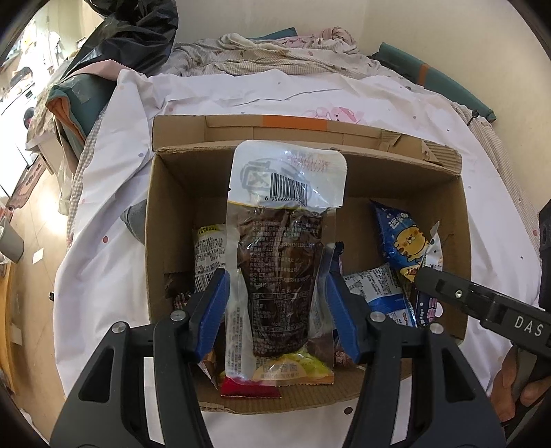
Along the camera's viewing axis, the surface at (408, 243) is 7.9 inches out.
The surface at (217, 55) is at a depth of 30.5 inches.
In camera coordinates, the surface at (294, 342) has a depth of 4.3 inches.
Between the surface at (217, 55) and the surface at (304, 165), the distance is 41.9 inches.
The surface at (327, 294) lies at roughly 4.1 inches from the camera.
Seen from the camera, the surface at (260, 225) lies at a depth of 4.3 inches.
Weighing the surface at (304, 165) against the surface at (206, 297) for camera distance, the nearer is the surface at (206, 297).
